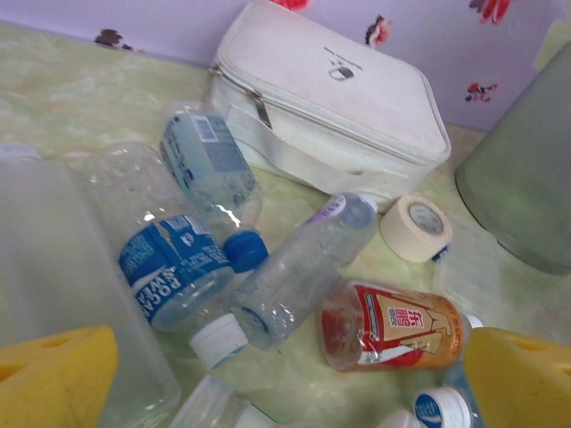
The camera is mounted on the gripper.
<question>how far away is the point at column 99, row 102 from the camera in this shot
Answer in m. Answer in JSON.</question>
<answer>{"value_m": 0.354}</answer>
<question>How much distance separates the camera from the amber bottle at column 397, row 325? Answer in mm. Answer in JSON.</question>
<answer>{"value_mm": 236}</answer>
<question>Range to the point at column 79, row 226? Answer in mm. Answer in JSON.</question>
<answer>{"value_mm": 207}</answer>
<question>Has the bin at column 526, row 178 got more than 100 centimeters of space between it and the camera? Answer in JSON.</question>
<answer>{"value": false}</answer>
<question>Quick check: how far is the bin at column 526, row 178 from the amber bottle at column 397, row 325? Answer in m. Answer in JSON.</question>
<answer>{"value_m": 0.293}</answer>
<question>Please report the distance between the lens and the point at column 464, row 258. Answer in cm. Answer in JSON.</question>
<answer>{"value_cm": 38.4}</answer>
